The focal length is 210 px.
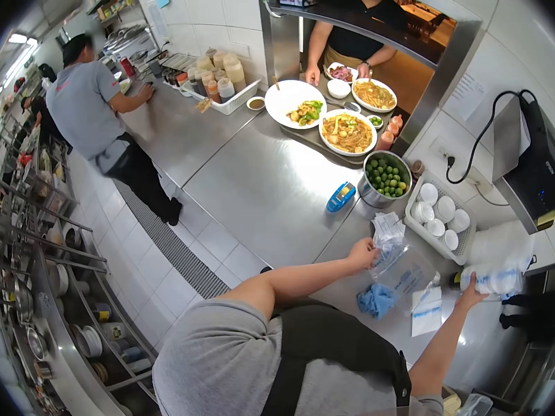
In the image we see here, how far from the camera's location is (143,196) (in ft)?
4.826

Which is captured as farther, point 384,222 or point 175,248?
point 175,248

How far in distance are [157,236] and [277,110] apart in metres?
1.468

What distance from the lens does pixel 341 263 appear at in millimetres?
498

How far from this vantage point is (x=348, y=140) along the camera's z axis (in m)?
0.753

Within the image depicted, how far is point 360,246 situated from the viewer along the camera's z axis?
550mm

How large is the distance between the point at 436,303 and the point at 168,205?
1.751 metres

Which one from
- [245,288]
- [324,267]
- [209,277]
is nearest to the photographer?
[245,288]

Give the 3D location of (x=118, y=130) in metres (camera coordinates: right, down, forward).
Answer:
(-0.772, -0.380, 0.773)

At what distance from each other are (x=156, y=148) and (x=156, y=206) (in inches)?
31.16

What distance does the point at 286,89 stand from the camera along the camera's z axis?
32.74 inches

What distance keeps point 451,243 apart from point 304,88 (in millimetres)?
863

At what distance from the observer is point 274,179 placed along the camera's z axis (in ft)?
2.609

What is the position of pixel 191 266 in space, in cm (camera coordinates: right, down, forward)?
(-67.7, 45.9, 154.3)

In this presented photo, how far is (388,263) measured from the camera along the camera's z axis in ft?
1.827

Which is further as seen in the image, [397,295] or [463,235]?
[463,235]

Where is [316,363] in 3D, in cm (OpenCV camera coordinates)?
(4.3, 17.5, 19.0)

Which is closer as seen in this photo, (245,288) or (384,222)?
(245,288)

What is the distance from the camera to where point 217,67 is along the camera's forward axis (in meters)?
0.788

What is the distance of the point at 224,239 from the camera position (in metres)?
1.515

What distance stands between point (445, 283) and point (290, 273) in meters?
0.629

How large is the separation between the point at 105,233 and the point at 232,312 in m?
2.245

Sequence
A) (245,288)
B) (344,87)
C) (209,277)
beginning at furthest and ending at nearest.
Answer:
1. (209,277)
2. (344,87)
3. (245,288)
